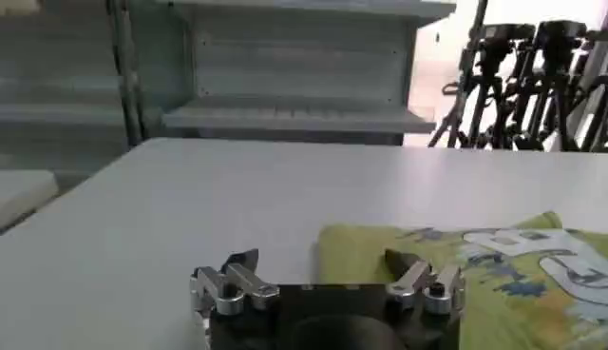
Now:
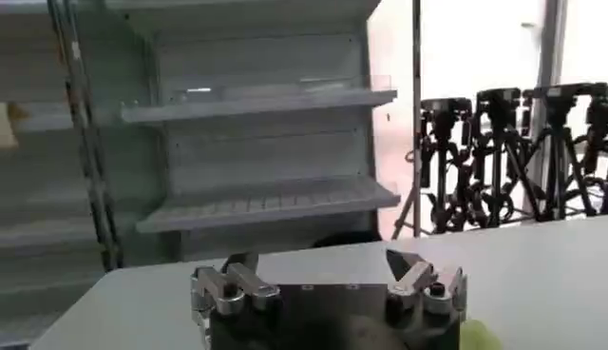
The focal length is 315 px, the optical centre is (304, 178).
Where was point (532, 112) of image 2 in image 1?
[591, 57]
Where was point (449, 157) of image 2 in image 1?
[492, 92]
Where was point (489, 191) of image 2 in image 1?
[523, 136]
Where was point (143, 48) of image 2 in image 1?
out of view
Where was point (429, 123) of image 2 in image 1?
[479, 52]
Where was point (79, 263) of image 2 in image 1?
[100, 155]
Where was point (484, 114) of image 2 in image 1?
[540, 51]
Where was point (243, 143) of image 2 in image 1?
[274, 50]
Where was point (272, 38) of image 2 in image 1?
out of view
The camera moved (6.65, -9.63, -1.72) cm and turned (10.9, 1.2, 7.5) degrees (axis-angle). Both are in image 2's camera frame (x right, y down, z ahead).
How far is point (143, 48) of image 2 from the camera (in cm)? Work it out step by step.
Match in image 1: out of view, so can't triangulate
Depth ≈ 125.3 cm
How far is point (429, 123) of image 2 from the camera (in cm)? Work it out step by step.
Match in image 1: (479, 52)
Lens distortion: small
Corrected for the turn = (479, 52) rotated by (-10.9, -1.2, -7.5) degrees = (447, 99)
Parallax in y = 99 − 123 = -24 px
Pixels from centre = 99 − 178 = -79 px
Depth = (focal length × move down − pixels from centre × move ahead) ÷ parallax = (315 × (-9.63) − (-79) × (-1.72)) ÷ (-24) = (-3033.45 − 135.88) ÷ (-24) = -3169.33 ÷ (-24) = 132.1 cm
